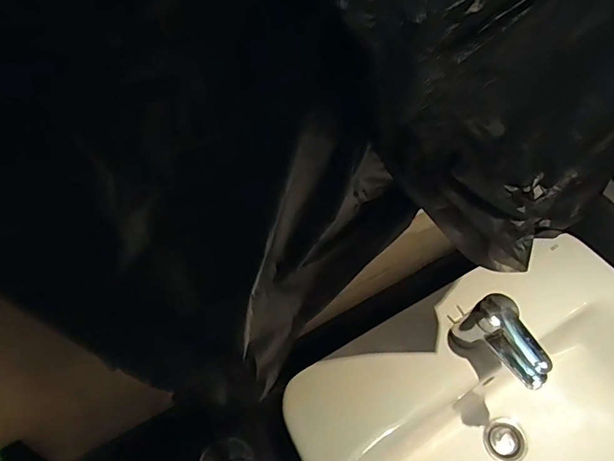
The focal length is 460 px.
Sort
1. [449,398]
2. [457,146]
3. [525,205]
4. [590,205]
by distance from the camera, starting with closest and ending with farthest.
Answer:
1. [457,146]
2. [525,205]
3. [449,398]
4. [590,205]

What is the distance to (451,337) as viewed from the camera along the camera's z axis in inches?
24.99

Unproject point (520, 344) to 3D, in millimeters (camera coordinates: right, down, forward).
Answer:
(250, 134, 522)

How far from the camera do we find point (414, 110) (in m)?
0.268

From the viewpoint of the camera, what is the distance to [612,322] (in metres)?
0.663

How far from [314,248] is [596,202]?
58.2cm

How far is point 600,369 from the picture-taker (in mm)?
674

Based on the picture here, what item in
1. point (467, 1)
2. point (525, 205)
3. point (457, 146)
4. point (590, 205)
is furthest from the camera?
point (590, 205)

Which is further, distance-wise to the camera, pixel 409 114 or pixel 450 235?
pixel 450 235

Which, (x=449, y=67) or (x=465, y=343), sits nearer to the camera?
(x=449, y=67)

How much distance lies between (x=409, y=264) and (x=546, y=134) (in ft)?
0.999

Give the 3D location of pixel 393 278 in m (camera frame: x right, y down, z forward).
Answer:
(0.127, 0.070, 0.667)

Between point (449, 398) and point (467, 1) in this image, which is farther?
point (449, 398)

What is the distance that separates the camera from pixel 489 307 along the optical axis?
534 mm

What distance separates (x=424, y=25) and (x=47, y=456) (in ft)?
1.901

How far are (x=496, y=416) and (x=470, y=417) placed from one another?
43 mm

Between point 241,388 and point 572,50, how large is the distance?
0.406 metres

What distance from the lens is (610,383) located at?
664 mm

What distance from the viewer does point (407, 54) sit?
24.6 centimetres

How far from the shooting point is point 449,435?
66.0 cm

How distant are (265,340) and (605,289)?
54.0 centimetres

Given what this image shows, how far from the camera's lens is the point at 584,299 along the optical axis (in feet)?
2.243

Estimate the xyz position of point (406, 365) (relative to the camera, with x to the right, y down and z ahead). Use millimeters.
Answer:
(135, 184, 617)
